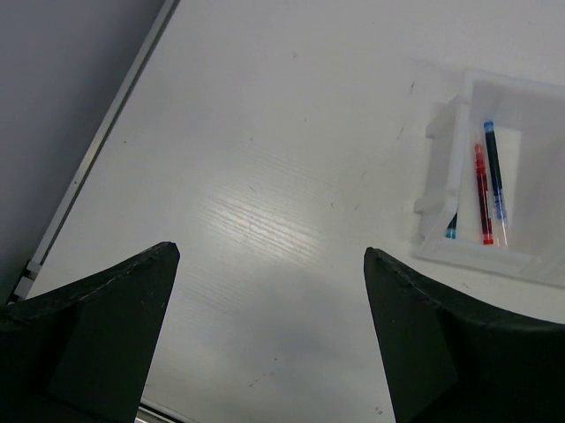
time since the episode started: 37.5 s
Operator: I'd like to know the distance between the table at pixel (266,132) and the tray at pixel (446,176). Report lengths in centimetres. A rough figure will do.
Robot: Straight line: 19 cm.
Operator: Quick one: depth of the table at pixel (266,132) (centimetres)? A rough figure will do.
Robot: It's 39 cm away.
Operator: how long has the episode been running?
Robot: 37.5 s
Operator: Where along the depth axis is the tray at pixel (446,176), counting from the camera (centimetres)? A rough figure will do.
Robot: Close to 32 cm.
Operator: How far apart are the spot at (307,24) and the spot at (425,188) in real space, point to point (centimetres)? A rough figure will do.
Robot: I get 24 cm.
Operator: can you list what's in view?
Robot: white table, pale bin, red and blue pens or markers, black gripper fingers
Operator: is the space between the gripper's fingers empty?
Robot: yes, there's nothing held between them.
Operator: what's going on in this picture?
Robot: a gripper's two dark fingers are held open above a mostly bare white table, with a pale bin of pens or markers off to the right.
